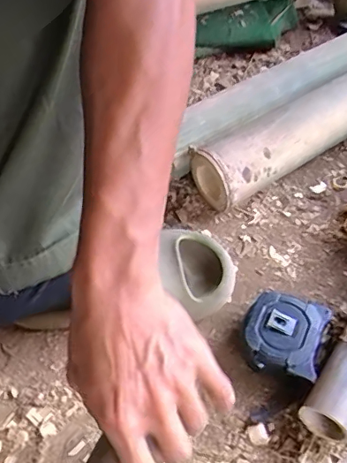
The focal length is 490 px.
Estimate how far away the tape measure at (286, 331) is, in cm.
49.8
